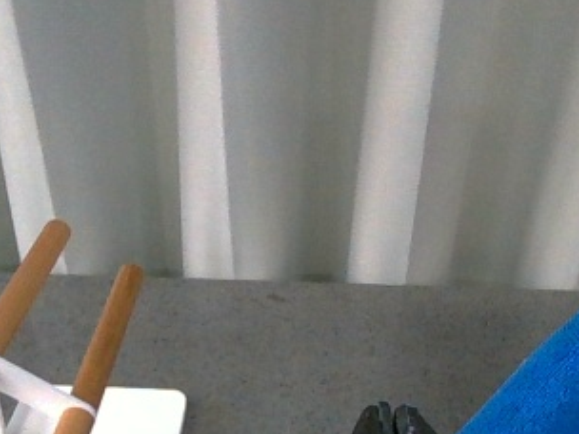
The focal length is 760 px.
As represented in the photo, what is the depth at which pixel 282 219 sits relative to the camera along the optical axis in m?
0.642

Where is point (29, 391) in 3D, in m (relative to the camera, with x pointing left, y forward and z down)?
(0.112, 0.325, 0.075)

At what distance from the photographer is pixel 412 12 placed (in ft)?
1.778

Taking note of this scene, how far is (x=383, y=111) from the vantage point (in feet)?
1.914

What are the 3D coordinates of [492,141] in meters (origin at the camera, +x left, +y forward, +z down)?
(-0.165, 0.621, -0.061)

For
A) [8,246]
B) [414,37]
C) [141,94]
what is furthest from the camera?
[8,246]

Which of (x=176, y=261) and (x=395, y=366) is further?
(x=176, y=261)

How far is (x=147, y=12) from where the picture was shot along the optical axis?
58.6 cm

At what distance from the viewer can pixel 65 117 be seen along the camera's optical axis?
1.917ft

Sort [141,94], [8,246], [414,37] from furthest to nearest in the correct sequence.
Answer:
[8,246] > [141,94] > [414,37]

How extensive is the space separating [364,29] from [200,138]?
148 millimetres

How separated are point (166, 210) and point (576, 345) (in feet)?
1.578

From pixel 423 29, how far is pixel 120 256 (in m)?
0.322

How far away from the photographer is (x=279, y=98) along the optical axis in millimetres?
587

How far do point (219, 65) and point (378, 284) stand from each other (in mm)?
238

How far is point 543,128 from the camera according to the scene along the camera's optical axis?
61.5 centimetres

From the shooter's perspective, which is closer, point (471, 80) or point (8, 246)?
point (471, 80)

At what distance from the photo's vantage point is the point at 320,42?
58.3cm

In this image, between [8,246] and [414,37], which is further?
[8,246]

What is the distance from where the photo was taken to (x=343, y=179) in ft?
2.098

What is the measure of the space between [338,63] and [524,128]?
0.531 feet

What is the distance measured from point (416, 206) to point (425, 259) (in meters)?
0.057

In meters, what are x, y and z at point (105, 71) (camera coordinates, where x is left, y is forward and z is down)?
(0.139, 0.592, -0.110)
